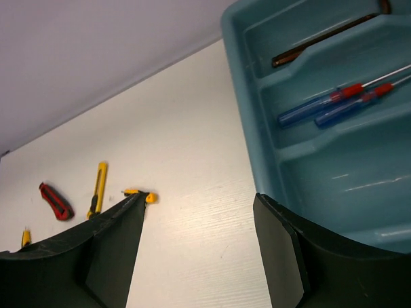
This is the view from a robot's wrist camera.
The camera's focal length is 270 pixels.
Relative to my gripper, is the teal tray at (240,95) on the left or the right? right
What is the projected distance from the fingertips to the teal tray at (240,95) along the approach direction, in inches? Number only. 9.0
